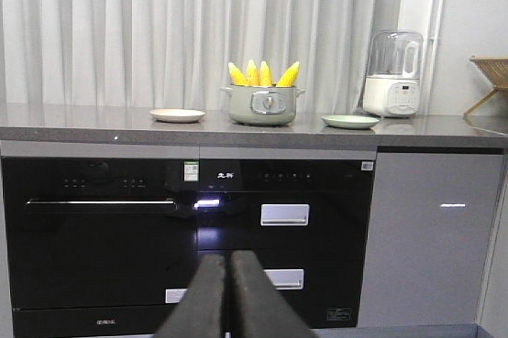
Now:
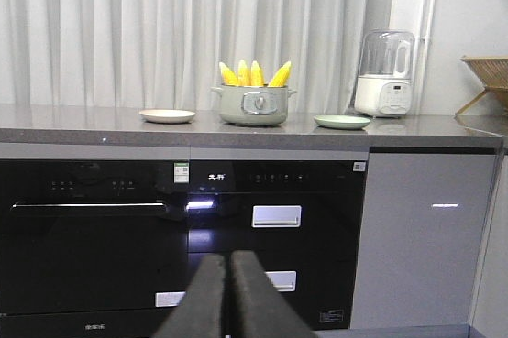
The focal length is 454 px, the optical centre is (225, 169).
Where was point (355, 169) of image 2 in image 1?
[363, 168]
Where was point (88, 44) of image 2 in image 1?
[99, 45]
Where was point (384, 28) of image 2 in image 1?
[393, 29]
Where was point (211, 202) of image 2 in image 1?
[219, 201]
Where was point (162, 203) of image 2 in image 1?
[172, 201]
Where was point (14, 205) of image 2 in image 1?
[28, 202]
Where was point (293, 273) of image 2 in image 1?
[301, 271]
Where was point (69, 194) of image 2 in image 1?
[80, 192]
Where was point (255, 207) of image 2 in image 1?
[263, 205]
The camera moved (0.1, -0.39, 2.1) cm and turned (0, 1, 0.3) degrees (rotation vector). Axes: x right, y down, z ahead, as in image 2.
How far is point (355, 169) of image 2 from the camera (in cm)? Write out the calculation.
Same point in image 1: (363, 168)
Lens distortion: small
Corrected for the turn = (363, 168) rotated by (0, -1, -0.3) degrees = (354, 167)
Disparity in y = 167 - 169 = -2 px, too small to triangulate
Depth ≈ 143.9 cm
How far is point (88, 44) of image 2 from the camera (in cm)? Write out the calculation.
Same point in image 1: (99, 45)
Lens distortion: small
Corrected for the turn = (99, 45) rotated by (0, -1, -0.3) degrees = (90, 45)
Disparity in x = 90 - 88 = 2 px, too small to triangulate
Depth ≈ 191.1 cm
